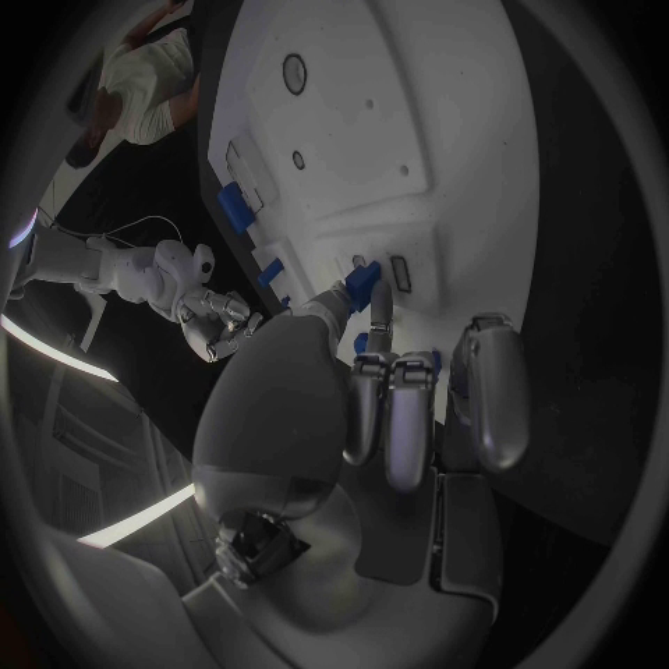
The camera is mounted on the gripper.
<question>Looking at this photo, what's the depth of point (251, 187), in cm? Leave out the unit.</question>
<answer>16.2</answer>
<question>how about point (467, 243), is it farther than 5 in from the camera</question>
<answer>No</answer>
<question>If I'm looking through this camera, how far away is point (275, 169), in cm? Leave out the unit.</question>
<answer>15.0</answer>
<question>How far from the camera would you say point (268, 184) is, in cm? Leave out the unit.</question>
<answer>16.1</answer>
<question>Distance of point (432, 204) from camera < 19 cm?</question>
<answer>Yes</answer>
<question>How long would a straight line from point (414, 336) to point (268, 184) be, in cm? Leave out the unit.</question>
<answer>18.6</answer>
